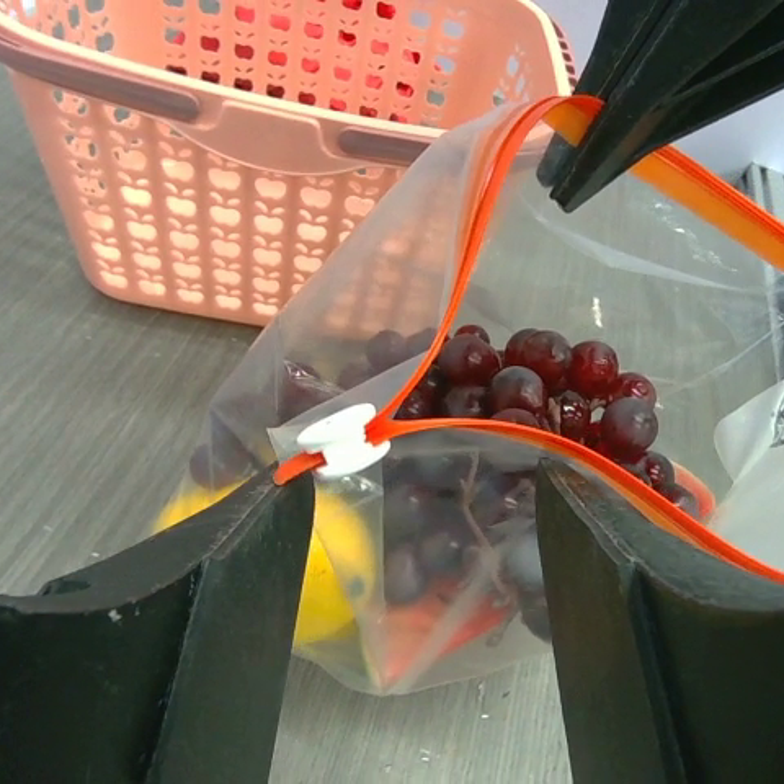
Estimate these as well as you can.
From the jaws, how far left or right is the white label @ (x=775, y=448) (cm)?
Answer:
right 12.5 centimeters
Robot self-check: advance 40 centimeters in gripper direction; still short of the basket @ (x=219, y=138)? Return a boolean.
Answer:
false
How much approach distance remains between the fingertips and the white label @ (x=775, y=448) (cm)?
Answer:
4.8 centimeters
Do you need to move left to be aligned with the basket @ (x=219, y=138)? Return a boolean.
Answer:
true
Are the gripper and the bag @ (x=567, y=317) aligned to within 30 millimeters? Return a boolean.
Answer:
false
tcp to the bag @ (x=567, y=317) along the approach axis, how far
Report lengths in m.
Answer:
0.099 meters
